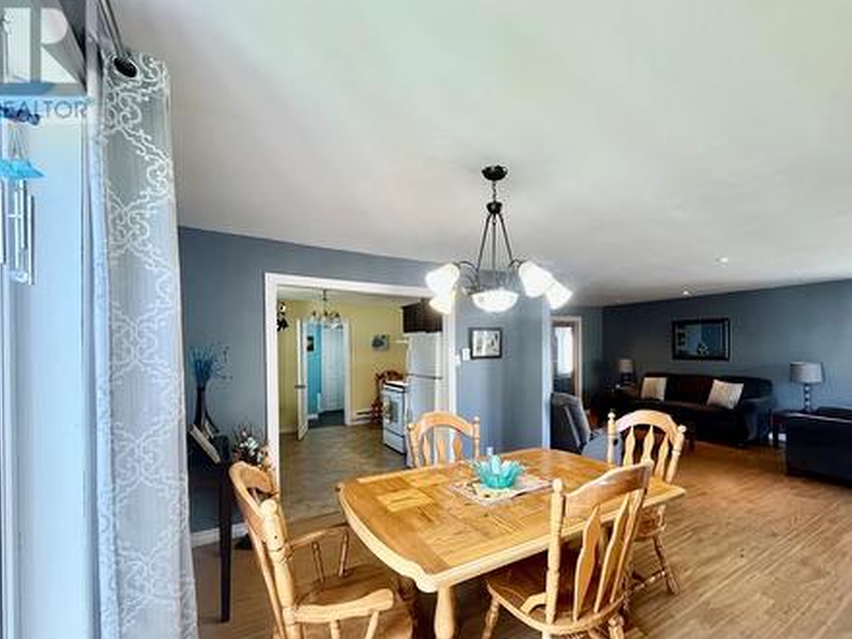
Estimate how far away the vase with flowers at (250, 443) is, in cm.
276.2
